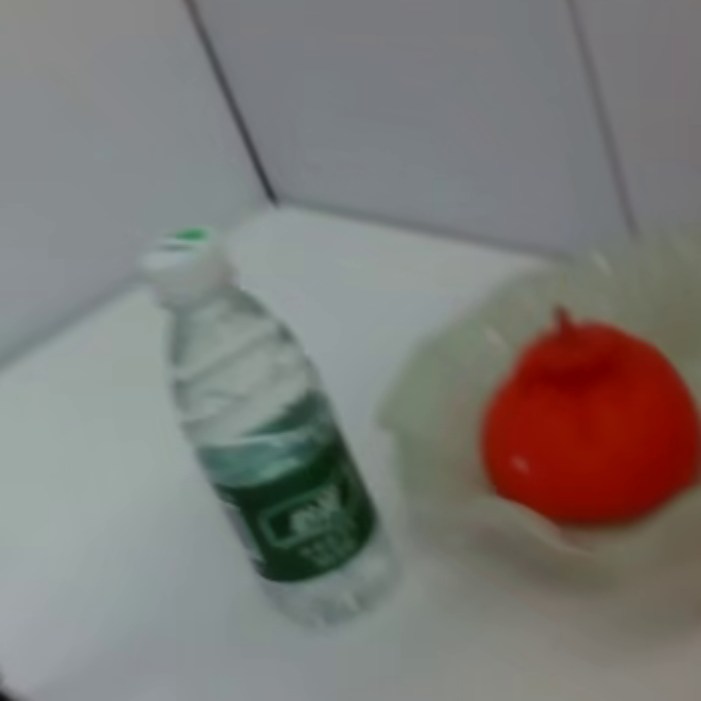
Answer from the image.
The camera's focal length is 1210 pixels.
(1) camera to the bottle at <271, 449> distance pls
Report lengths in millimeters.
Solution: approx. 482 millimeters
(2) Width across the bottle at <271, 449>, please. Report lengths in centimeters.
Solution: approx. 6.0 centimeters
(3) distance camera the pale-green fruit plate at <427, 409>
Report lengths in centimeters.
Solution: approx. 54.8 centimeters
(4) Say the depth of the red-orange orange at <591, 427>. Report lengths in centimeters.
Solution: approx. 48.3 centimeters
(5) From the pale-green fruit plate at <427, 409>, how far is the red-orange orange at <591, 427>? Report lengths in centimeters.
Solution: approx. 8.4 centimeters
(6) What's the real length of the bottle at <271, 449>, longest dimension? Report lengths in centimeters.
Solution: approx. 18.3 centimeters
